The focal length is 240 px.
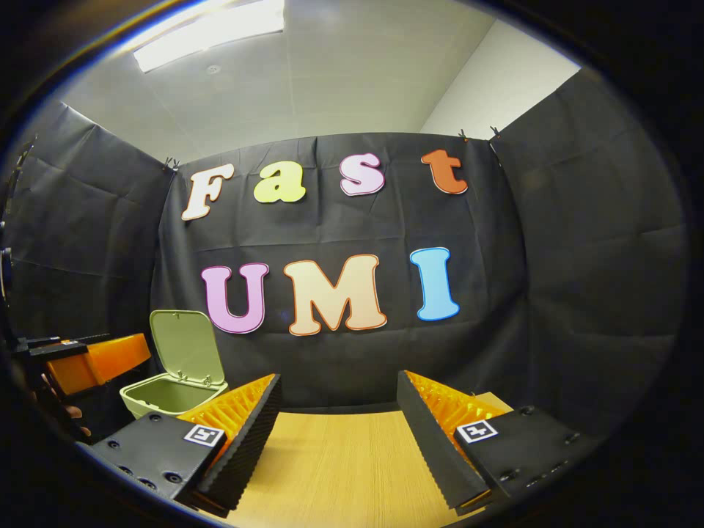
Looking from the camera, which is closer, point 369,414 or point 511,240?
point 369,414

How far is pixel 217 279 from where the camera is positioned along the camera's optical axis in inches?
32.01

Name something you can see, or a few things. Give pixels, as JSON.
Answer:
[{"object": "bin", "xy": [171, 396]}]

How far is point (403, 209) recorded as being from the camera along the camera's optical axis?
0.930m

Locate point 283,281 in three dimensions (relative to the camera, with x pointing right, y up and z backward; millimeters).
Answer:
(-245, -67, -841)

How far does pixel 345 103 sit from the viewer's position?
6.701 feet

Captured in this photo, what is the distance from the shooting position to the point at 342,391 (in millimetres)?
789

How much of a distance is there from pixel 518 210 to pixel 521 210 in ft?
0.067

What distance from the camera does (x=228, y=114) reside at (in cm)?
187.1

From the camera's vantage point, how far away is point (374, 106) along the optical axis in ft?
6.857

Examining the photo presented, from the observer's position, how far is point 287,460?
398mm

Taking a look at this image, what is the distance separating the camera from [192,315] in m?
0.363

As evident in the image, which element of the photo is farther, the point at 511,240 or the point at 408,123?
the point at 408,123

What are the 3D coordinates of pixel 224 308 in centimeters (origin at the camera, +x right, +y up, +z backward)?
(-47.1, -17.8, -79.5)

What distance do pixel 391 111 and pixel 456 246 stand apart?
7.253 ft

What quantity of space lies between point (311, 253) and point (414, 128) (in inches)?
100.06

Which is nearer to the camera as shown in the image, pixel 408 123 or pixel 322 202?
pixel 322 202

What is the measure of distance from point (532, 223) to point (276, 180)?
3.761 feet
